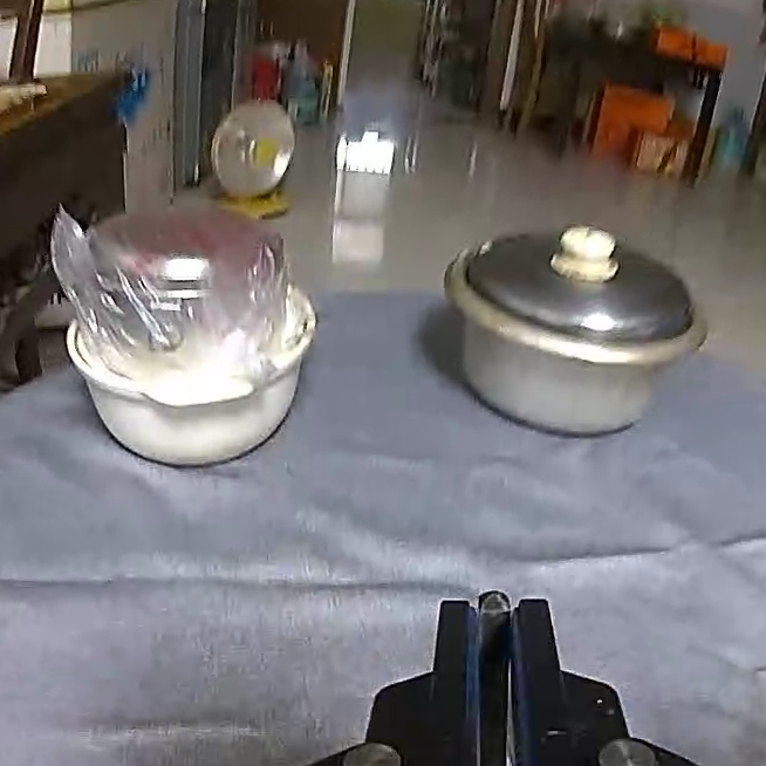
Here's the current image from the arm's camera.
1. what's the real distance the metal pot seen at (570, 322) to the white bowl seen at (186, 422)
Straight line: 11.0 inches.
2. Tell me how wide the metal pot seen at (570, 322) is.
That'd be about 7.7 inches.
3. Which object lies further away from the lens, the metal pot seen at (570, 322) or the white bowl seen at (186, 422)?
My answer is the metal pot.
